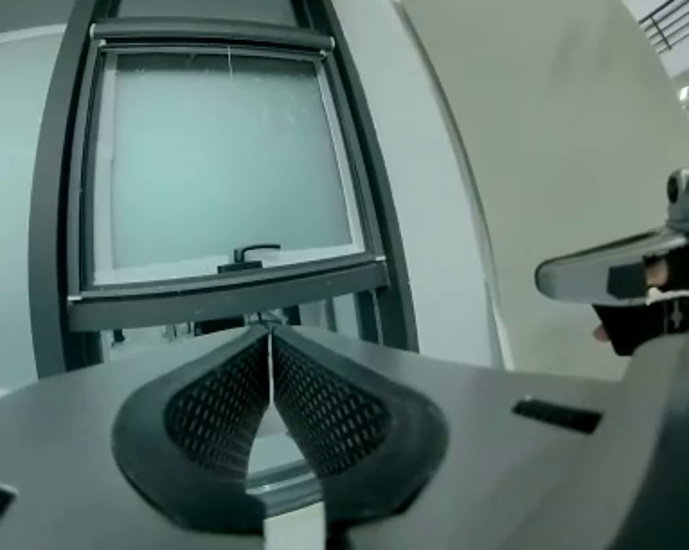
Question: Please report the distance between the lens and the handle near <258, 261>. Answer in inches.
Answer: 26.9 in.

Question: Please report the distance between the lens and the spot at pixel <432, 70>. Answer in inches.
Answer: 22.5 in.

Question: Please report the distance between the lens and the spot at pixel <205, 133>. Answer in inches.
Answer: 25.3 in.

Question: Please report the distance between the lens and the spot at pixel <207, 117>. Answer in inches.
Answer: 25.3 in.

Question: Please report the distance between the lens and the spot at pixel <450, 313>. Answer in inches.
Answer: 28.5 in.

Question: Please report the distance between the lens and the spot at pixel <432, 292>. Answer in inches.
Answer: 30.2 in.

